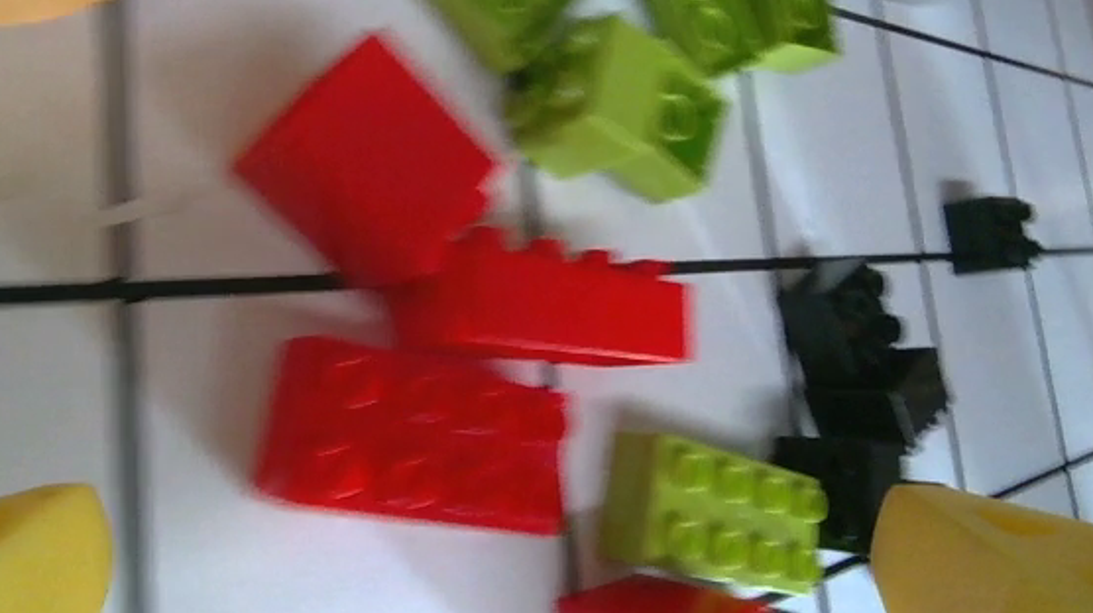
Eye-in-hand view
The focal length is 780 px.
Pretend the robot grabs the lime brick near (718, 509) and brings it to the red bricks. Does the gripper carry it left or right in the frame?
left
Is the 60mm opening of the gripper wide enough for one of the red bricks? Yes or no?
yes
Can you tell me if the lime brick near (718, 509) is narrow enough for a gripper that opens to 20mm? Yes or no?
no
